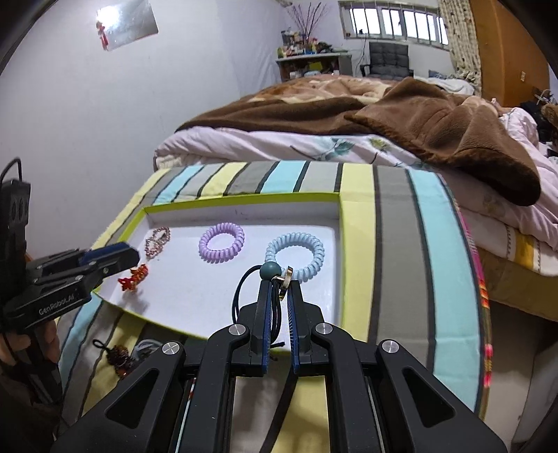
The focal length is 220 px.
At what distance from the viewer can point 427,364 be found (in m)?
0.107

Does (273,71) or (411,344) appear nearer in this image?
(411,344)

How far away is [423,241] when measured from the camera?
0.182 metres

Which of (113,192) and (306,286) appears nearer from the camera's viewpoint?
(306,286)

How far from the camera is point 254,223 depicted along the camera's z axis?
0.244 metres

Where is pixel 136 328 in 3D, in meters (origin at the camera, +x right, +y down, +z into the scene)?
(-0.151, 0.101, 0.177)

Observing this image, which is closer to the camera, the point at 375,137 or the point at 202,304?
the point at 202,304

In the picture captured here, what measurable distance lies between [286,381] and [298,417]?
0.101 feet

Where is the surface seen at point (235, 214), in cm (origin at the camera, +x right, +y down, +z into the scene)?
(-4.9, -2.4, 25.0)

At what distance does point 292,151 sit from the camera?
465 millimetres

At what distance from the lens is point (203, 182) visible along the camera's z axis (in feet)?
1.100

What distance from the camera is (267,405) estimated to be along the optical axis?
0.387 ft

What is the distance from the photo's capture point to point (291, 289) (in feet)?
0.353

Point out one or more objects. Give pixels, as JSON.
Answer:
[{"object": "black hair tie", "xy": [244, 289]}]

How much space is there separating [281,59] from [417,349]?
2.580 metres

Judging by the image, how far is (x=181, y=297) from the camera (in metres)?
0.195

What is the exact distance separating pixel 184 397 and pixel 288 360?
0.107 metres

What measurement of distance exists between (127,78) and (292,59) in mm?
1790
